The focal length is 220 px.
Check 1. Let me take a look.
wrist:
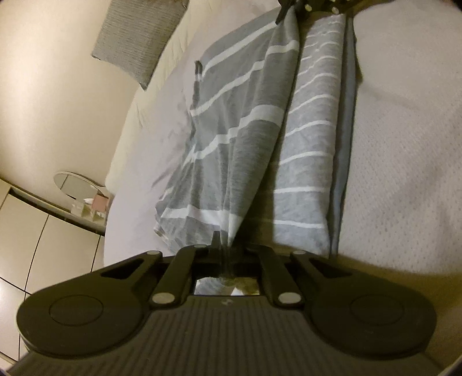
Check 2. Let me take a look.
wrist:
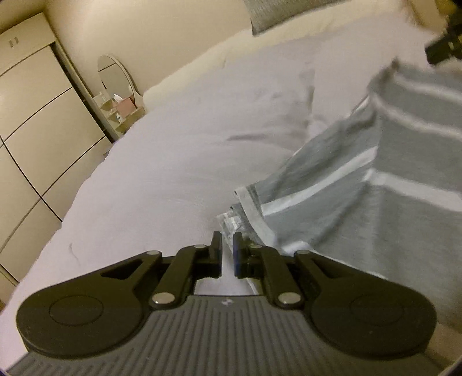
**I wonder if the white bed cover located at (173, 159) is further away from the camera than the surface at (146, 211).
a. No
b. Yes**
b. Yes

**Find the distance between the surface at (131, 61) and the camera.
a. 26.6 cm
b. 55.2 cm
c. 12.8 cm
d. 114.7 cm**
d. 114.7 cm

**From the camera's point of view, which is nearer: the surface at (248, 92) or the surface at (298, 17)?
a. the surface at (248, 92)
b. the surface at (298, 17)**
a. the surface at (248, 92)

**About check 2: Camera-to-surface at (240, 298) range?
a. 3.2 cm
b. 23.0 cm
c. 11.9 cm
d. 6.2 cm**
d. 6.2 cm

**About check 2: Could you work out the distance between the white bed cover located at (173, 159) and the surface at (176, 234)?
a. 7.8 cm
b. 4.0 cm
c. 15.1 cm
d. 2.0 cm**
c. 15.1 cm

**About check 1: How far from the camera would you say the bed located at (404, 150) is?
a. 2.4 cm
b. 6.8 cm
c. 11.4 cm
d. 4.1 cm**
b. 6.8 cm

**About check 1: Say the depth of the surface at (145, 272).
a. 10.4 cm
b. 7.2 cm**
b. 7.2 cm

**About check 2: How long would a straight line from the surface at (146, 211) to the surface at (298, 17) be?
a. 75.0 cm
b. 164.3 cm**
a. 75.0 cm

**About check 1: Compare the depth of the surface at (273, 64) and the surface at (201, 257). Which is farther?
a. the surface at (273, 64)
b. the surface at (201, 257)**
a. the surface at (273, 64)

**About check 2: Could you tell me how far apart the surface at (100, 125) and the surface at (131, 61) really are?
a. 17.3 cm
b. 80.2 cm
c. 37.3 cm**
b. 80.2 cm

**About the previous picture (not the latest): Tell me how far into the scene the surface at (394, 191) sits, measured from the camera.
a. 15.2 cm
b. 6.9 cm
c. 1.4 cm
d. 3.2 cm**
b. 6.9 cm

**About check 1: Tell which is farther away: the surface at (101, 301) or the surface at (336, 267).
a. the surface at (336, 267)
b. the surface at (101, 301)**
a. the surface at (336, 267)

